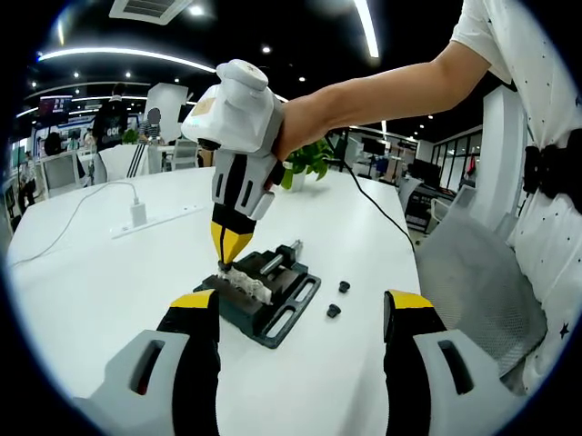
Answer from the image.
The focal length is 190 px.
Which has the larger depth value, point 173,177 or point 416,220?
point 416,220
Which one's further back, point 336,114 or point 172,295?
point 172,295
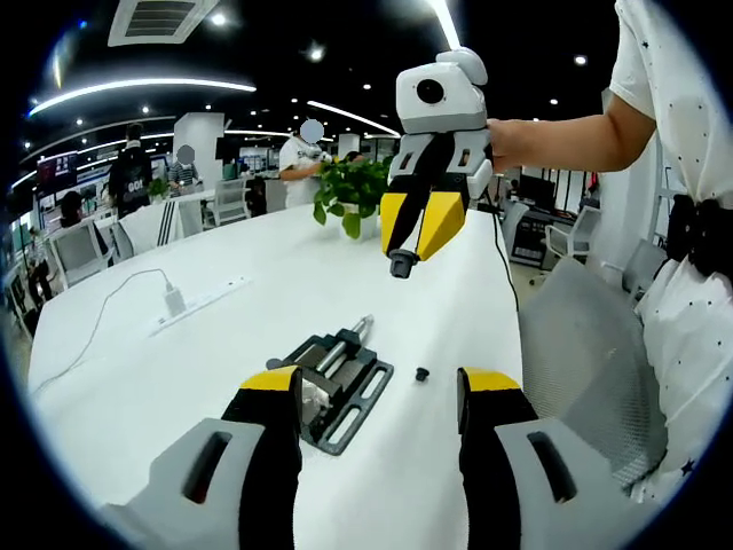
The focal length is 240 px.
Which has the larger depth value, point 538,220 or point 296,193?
point 538,220
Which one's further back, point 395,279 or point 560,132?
point 395,279
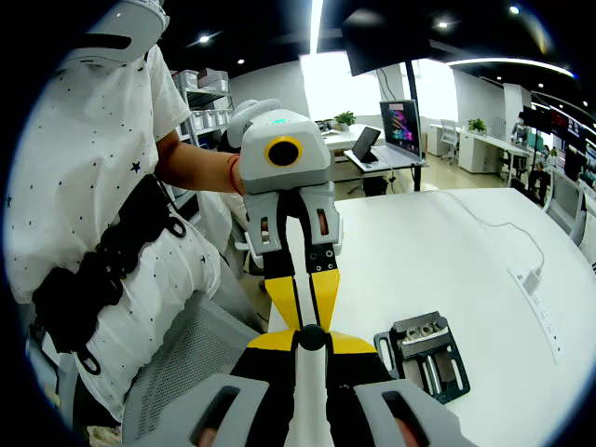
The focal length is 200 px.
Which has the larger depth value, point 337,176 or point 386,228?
point 337,176
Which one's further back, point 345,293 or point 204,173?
point 345,293
